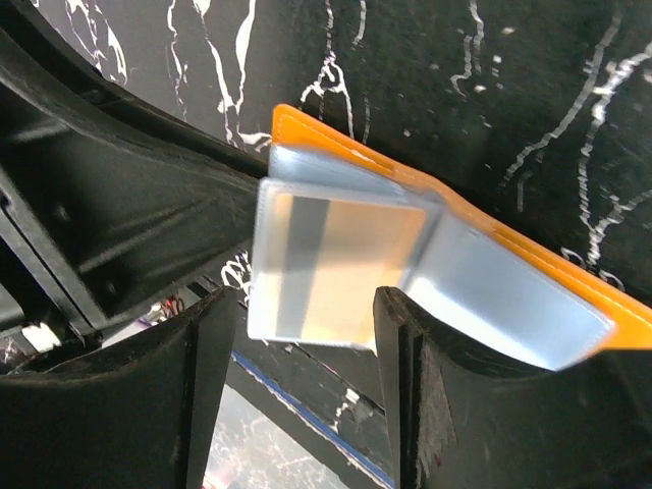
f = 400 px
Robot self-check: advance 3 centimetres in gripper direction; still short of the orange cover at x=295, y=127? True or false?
True
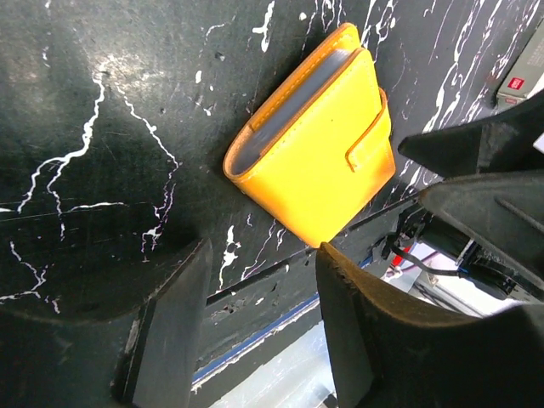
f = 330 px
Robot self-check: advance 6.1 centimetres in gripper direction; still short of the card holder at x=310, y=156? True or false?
False
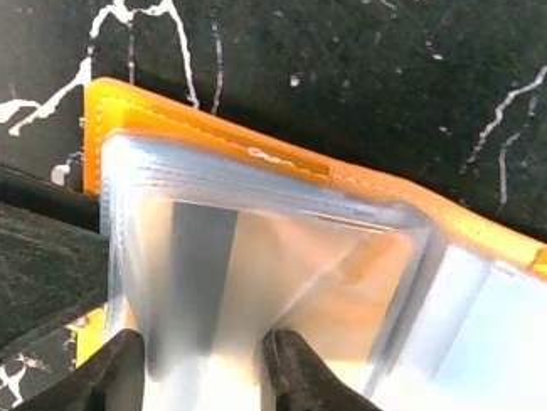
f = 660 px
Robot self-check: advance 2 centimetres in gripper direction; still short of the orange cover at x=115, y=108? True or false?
True
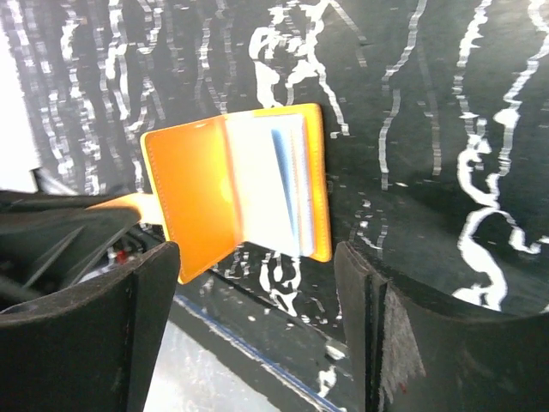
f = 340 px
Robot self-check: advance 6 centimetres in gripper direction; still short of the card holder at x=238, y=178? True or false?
True
